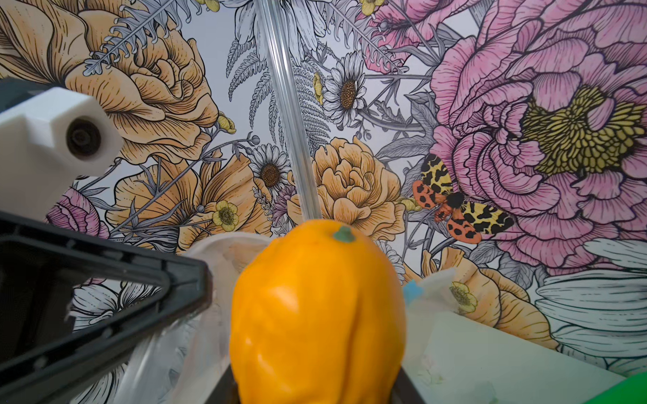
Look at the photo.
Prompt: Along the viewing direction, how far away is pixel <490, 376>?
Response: 33.7 centimeters.

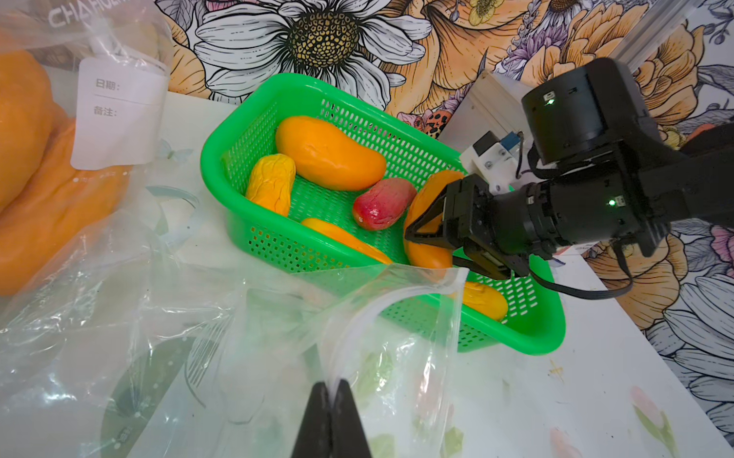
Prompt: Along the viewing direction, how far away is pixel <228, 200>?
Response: 25.3 centimeters.

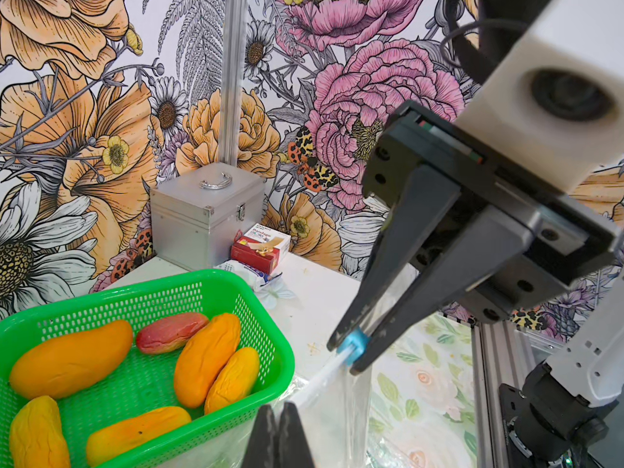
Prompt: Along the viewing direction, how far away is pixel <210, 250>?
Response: 68.6 centimeters.

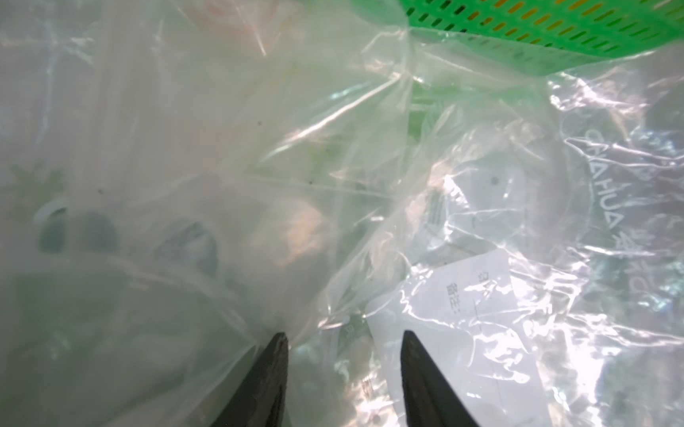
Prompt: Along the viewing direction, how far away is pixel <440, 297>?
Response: 12.2 centimeters.

